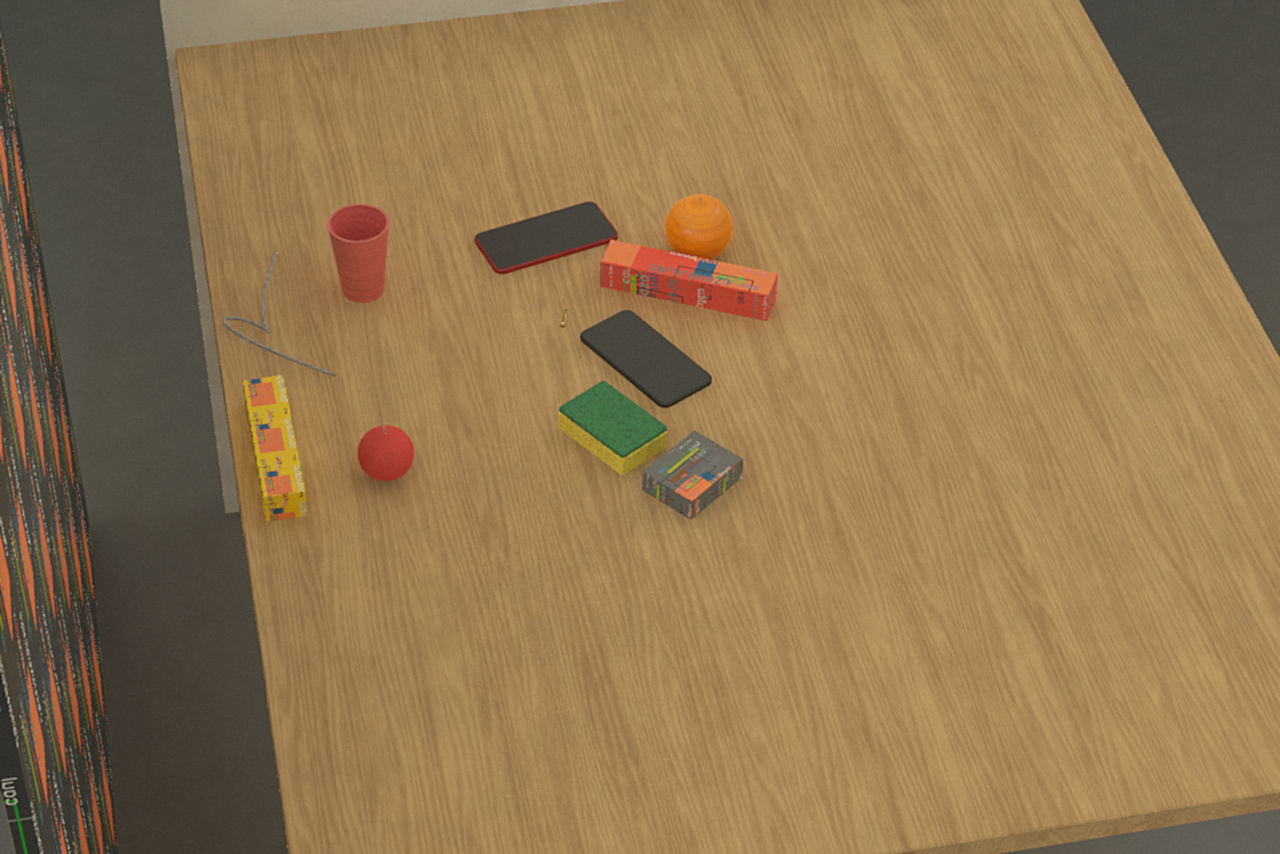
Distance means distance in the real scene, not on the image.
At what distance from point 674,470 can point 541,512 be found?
0.481 ft

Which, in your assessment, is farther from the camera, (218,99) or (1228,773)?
(218,99)

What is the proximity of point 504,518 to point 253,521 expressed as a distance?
0.860ft

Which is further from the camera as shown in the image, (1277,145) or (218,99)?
(1277,145)

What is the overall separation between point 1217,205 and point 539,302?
6.040 feet

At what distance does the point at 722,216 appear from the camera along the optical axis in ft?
10.413

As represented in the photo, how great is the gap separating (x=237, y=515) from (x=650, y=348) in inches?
46.16

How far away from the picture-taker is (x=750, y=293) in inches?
122.64

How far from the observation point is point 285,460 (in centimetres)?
290.8

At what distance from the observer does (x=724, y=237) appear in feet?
10.421

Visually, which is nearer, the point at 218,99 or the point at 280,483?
the point at 280,483

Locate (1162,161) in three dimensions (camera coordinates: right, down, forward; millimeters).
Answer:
(634, -322, 3360)

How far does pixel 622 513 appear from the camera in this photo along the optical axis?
290.9cm

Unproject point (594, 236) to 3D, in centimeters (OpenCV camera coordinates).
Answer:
(-5.3, -22.2, 323.0)

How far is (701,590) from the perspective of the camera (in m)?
2.829

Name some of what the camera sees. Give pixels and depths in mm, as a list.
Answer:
- box [688,280]: 3129 mm
- sponge [613,427]: 2959 mm

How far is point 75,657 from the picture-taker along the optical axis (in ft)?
10.602

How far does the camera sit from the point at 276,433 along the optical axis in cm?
293.8
